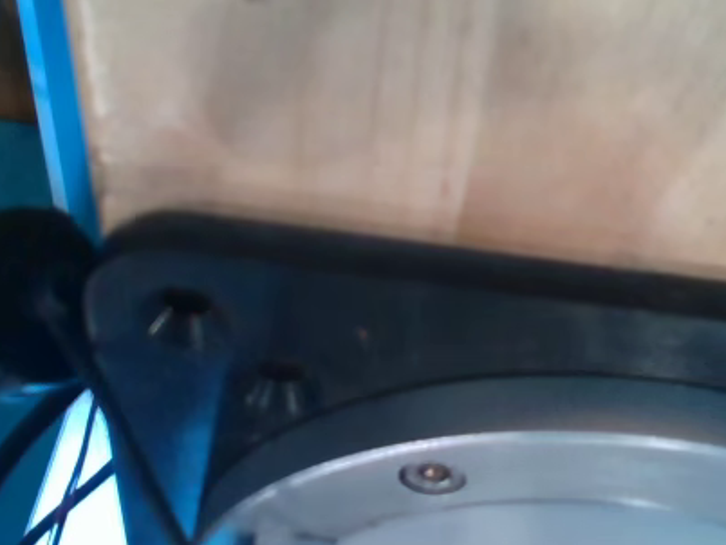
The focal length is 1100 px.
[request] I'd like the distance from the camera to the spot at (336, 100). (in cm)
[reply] Somewhere near 11.3 cm.
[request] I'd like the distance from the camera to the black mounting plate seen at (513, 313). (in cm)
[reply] Somewhere near 12.6 cm.
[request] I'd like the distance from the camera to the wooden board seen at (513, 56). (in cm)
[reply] Somewhere near 10.7 cm.
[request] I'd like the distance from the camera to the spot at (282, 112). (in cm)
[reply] Somewhere near 11.5 cm.
